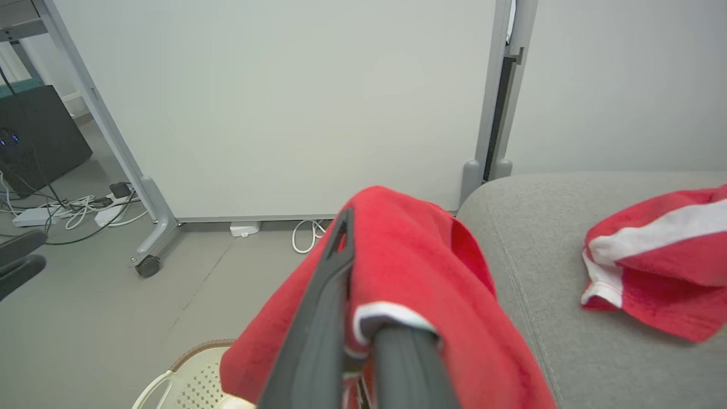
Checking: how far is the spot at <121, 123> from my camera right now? 72.7 cm.
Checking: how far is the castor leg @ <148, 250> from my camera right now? 80.6 cm.
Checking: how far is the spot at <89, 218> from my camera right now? 110.8 cm.
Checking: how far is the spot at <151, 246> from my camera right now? 81.5 cm.
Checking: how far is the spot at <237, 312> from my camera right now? 68.3 cm.
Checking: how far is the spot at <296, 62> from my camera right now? 60.8 cm.
